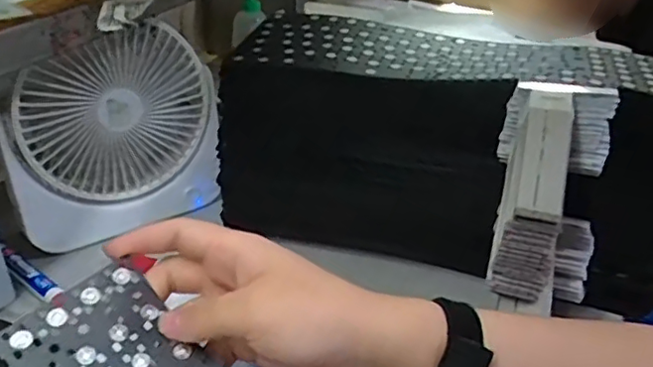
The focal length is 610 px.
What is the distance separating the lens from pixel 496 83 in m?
0.46

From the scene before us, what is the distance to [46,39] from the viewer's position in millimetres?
353

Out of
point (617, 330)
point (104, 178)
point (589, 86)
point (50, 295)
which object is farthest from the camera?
point (104, 178)

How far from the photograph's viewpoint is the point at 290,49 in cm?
53.3

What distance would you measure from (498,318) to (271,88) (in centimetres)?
27.5

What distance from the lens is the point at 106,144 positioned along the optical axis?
20.83 inches

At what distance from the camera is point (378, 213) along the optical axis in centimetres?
52.9

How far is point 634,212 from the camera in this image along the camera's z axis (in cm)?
46.9

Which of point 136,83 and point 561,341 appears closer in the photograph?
point 561,341

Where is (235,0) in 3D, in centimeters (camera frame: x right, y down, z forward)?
(-15.7, -31.6, 105.1)

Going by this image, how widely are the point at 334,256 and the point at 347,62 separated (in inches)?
7.09

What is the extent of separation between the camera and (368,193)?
52.2 centimetres

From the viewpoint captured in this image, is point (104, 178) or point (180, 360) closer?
point (180, 360)

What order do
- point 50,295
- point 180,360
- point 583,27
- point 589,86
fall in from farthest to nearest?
point 583,27
point 50,295
point 589,86
point 180,360

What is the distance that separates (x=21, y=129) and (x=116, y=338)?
249mm

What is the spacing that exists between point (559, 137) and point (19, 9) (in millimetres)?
332

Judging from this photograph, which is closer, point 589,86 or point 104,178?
point 589,86

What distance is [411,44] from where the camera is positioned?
539 mm

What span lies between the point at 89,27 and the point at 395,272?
0.33m

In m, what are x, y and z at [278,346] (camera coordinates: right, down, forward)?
(-0.024, 0.081, 0.301)

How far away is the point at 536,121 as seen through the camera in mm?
413

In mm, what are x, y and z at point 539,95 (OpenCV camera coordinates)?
(151, -62, 433)

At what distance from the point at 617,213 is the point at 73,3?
1.353ft
